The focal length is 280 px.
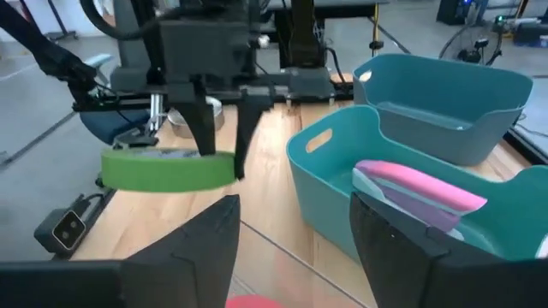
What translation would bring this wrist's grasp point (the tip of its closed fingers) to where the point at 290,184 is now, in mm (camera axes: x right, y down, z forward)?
(22, 30, 365)

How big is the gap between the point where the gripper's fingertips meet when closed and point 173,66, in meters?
0.133

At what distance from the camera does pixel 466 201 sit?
31.3cm

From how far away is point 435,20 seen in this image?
171.09 inches

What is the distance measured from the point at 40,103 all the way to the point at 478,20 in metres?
5.686

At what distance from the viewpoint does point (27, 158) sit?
215.5cm

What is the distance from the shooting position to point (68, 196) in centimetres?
175.9

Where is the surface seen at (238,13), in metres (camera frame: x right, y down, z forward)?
(-0.025, -0.107, 0.208)

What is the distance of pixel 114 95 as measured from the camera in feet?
2.501

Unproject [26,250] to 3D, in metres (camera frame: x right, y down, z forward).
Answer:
(-1.295, 0.499, 1.452)

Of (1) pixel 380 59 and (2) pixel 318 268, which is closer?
(2) pixel 318 268

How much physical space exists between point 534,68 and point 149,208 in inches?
148.38

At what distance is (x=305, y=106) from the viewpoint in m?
0.691

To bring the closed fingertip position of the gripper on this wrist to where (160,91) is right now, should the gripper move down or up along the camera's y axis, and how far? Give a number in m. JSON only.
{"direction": "up", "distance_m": 0.077}

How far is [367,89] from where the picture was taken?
23.85 inches

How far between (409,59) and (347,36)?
368.4 centimetres

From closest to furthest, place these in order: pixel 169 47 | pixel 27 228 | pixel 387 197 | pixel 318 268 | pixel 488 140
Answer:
pixel 169 47 → pixel 318 268 → pixel 387 197 → pixel 488 140 → pixel 27 228

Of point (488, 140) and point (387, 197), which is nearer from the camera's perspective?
point (387, 197)

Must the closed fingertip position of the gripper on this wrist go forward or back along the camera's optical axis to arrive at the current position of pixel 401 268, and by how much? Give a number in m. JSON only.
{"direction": "back", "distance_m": 0.037}

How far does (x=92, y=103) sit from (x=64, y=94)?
10.064 feet

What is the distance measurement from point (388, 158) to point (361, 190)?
0.210 feet

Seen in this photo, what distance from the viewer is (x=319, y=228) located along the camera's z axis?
0.374 meters

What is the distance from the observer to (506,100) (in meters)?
0.500

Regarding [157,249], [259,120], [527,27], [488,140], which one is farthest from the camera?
[527,27]

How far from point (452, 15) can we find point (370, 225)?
5232mm

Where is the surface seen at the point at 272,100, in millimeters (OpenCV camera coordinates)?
(1, -47, 238)

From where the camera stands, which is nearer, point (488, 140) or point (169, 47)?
point (169, 47)
